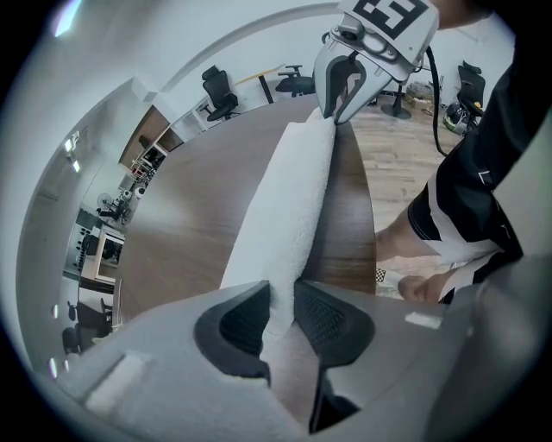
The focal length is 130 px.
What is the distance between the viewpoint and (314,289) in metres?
0.08

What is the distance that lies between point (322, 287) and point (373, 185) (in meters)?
1.11

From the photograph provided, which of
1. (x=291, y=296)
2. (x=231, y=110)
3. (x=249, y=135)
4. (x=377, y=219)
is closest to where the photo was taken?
(x=291, y=296)

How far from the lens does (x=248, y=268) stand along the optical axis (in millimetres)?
127

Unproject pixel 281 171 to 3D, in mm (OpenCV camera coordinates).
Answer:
(4, -57, 155)

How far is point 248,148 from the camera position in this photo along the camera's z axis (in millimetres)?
240

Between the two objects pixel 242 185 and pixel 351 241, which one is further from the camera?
pixel 242 185

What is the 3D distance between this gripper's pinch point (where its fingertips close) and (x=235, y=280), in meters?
0.06

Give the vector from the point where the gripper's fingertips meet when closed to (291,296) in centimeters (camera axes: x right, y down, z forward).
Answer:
(0.4, 1.6, -0.6)

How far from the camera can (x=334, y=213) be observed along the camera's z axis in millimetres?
132

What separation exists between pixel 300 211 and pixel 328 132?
0.12 m

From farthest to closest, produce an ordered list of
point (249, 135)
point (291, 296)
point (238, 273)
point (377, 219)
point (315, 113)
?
point (377, 219), point (249, 135), point (315, 113), point (238, 273), point (291, 296)

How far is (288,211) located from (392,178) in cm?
119.5

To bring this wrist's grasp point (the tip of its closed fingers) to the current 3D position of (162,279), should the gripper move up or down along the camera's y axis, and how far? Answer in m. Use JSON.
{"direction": "down", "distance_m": 0.063}

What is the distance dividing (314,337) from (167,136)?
4449 millimetres

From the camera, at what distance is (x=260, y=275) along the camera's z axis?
118 mm

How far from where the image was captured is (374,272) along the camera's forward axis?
97 mm

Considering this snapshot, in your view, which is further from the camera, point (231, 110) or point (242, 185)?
point (231, 110)

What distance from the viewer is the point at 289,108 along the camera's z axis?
268mm

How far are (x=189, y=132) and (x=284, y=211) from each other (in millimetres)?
3598

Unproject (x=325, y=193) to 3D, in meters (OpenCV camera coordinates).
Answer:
(0.055, -0.027, 0.145)

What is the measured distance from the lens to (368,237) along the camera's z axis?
111 millimetres

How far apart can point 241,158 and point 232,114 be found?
2.63 metres

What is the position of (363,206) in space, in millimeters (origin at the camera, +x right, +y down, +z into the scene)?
(90, -11, 124)

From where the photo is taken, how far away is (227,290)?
7.8 centimetres

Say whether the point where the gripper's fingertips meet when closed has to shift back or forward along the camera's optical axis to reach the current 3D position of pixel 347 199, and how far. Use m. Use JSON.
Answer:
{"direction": "forward", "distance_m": 0.023}
